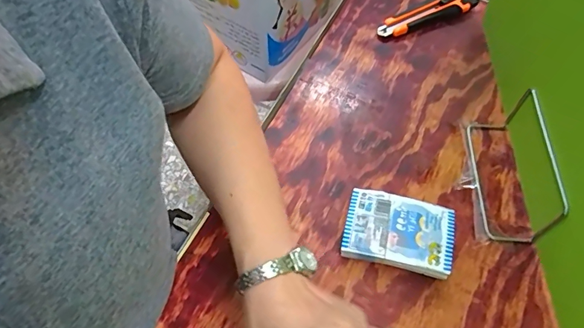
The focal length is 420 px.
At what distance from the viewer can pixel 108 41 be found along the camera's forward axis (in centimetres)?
20.0

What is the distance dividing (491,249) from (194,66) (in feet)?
1.146

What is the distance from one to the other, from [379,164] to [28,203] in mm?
382

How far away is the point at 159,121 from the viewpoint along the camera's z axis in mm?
230

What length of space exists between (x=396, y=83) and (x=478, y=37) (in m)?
0.155

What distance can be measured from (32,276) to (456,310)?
371 millimetres

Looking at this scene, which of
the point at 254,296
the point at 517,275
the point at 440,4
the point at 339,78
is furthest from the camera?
the point at 440,4

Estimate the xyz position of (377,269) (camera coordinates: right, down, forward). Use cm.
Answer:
(8.7, 10.7, 42.8)

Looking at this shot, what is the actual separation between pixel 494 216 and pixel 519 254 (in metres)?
0.046

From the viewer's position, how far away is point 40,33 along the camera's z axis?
0.184 meters

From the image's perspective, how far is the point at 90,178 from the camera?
199 millimetres

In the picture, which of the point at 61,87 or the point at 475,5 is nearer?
the point at 61,87

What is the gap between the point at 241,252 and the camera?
1.026 feet

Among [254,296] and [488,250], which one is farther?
[488,250]

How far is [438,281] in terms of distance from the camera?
422 mm

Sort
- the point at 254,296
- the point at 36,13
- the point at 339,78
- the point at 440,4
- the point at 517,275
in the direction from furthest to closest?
the point at 440,4 > the point at 339,78 > the point at 517,275 > the point at 254,296 > the point at 36,13

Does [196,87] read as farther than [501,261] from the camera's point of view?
No

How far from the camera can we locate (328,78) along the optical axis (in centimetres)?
56.3

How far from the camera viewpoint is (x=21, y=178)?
176mm

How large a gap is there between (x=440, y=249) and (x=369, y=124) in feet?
0.590

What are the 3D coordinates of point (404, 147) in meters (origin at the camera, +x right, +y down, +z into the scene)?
(0.135, -0.020, 0.505)

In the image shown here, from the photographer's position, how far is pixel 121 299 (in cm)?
21.4

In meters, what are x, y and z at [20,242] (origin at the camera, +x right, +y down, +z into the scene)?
(-0.111, 0.032, 0.172)
